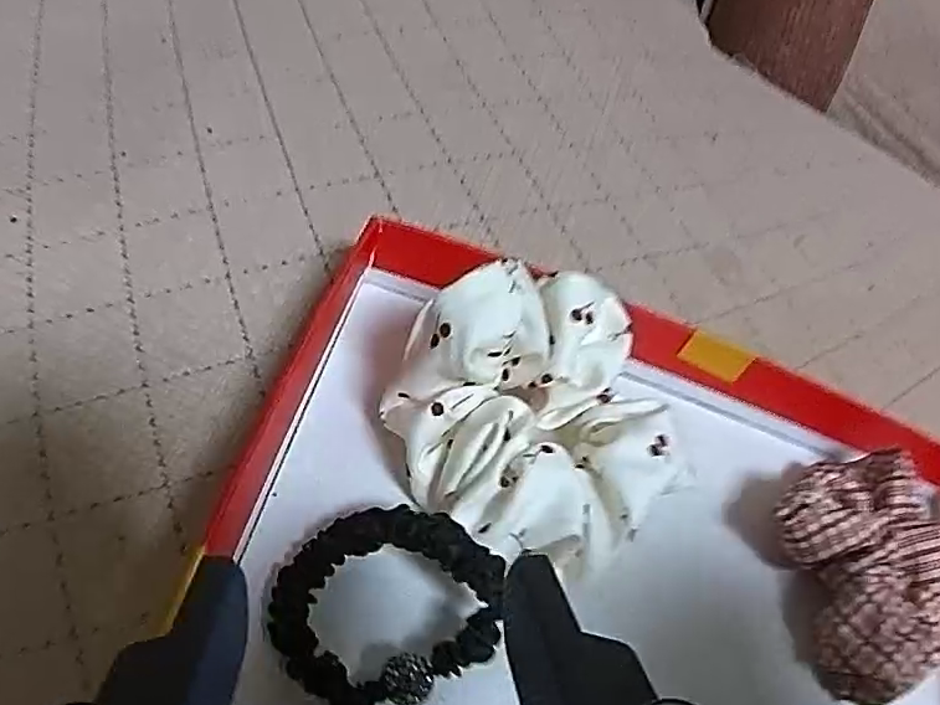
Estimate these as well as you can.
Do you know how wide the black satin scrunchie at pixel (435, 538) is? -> 5.6 cm
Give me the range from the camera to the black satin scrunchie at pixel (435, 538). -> 18.5 cm
